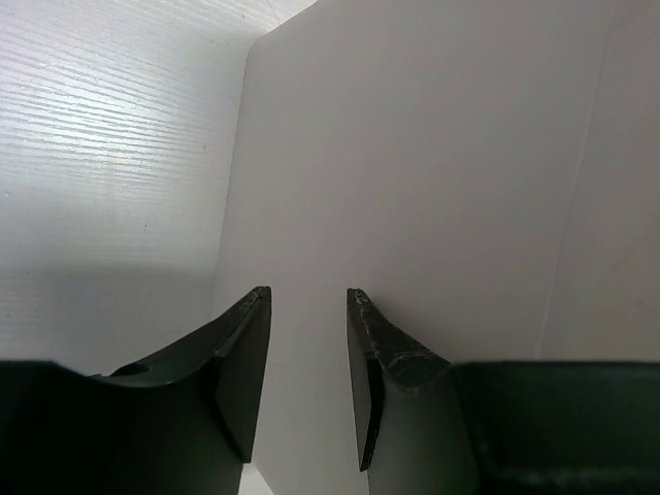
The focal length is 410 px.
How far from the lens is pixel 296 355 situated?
0.629 feet

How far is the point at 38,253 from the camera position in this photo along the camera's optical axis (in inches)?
9.08

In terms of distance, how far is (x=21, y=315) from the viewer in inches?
9.11

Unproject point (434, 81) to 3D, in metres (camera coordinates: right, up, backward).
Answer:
(0.037, 0.056, -0.132)

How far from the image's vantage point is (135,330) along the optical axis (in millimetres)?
266

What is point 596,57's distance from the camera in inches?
3.70

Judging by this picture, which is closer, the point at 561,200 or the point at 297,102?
the point at 561,200

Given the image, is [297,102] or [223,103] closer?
[297,102]

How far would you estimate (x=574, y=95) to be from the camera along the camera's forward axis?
9.7cm

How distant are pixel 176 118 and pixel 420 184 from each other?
18.7cm

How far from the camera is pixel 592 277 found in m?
0.092

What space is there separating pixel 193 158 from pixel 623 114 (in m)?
0.237

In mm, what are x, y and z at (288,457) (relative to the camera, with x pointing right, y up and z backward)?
(-16, -98, -192)

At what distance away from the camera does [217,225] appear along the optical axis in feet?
0.929

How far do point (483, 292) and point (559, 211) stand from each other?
2.9 centimetres

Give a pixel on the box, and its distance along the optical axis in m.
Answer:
(434, 155), 0.130 m

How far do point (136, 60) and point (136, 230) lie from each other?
0.103 meters

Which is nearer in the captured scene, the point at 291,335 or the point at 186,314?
the point at 291,335
